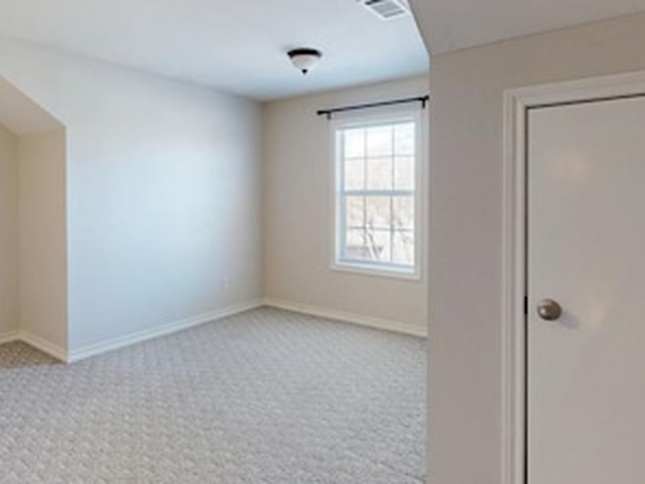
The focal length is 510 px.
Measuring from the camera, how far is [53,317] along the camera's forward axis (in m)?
3.90

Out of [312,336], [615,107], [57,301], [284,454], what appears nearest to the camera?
[615,107]

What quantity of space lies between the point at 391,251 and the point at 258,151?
1.80m

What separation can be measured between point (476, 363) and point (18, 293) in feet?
12.9

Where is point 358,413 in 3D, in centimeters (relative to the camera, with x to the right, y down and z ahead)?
(19, 98, 310)

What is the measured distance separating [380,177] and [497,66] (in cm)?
326

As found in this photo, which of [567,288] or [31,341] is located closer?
[567,288]

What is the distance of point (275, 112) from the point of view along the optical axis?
5.36 meters

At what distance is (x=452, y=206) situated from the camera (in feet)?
6.02

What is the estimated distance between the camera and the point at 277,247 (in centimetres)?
553

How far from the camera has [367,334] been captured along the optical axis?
4.65 metres

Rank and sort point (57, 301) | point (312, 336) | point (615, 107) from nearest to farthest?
point (615, 107) < point (57, 301) < point (312, 336)

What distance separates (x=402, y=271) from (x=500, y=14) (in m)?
3.37

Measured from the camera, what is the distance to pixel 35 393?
3184mm

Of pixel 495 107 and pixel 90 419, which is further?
pixel 90 419

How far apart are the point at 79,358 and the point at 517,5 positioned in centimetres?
368

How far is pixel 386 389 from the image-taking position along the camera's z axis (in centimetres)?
346

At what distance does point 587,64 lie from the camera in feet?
5.05

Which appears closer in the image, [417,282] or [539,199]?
[539,199]

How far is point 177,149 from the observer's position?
4497 millimetres

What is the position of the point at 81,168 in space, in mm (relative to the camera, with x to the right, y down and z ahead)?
(-1848, -564, 3704)

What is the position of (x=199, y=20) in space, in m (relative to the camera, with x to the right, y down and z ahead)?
(-0.75, -1.35, 2.92)

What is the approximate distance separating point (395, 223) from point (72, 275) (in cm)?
287
